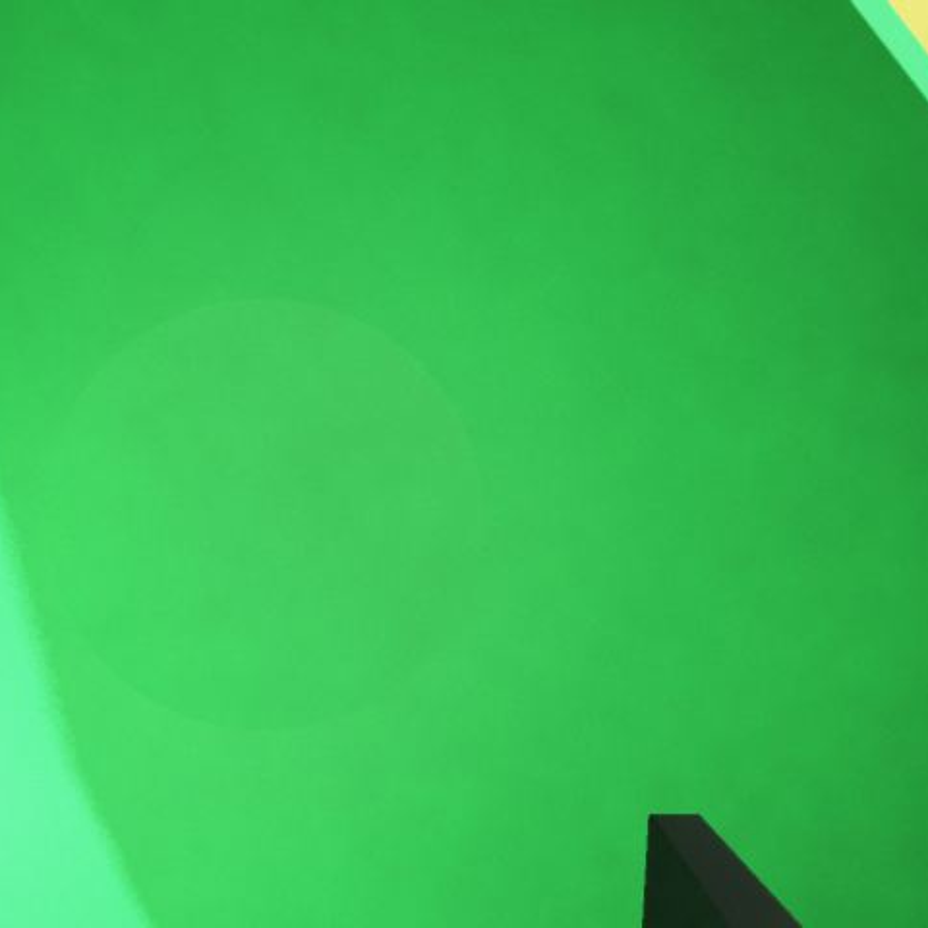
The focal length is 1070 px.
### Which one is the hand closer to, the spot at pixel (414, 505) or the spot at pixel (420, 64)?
spot at pixel (414, 505)

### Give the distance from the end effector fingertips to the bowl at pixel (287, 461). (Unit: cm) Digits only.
8.8

